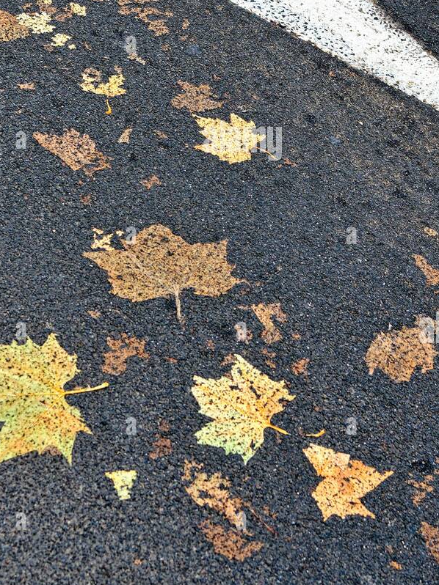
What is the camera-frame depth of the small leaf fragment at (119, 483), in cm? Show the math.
Edge pixels: (105, 475), (137, 475)
Actual size across the line of sight: about 7.4 cm
Size in pixels = 137 - 105 = 32 px
Focal length: about 820 px
Distance = focal length * actual size / size in pixels = 820 * 7.4 / 32 = 189.6 cm
